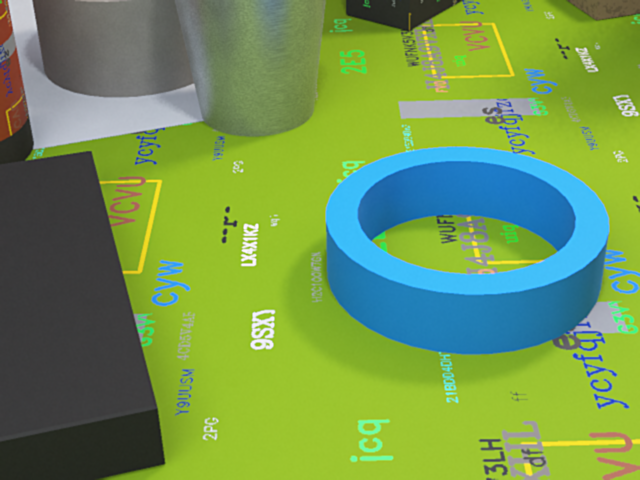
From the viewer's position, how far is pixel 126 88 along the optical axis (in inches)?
20.70

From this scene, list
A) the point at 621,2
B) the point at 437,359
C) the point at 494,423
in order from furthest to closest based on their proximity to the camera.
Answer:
the point at 621,2, the point at 437,359, the point at 494,423

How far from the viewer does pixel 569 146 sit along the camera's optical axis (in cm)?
47.7

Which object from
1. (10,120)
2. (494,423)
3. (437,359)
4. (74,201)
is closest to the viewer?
(494,423)

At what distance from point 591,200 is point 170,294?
153mm

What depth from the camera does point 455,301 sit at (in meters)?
0.35

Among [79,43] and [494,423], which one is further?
[79,43]

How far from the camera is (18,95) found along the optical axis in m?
0.47

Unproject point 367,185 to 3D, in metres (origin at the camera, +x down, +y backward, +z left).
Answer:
(-0.020, -0.404, -0.017)

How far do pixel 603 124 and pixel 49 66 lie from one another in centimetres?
26.6

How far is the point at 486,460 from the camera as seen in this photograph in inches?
12.51

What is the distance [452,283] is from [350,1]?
0.960 ft

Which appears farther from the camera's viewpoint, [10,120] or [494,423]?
[10,120]

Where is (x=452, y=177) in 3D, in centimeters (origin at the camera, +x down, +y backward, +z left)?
(-2.4, -42.2, -5.1)

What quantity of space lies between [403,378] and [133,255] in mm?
121

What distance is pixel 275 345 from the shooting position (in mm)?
365

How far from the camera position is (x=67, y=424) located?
0.30 metres

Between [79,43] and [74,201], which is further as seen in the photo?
[79,43]

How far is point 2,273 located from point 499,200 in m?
0.18

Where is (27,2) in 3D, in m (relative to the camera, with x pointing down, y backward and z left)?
(-0.138, -0.639, 0.170)

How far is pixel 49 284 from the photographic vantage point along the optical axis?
35.8cm

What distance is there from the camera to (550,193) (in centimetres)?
40.3

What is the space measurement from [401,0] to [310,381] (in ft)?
0.96
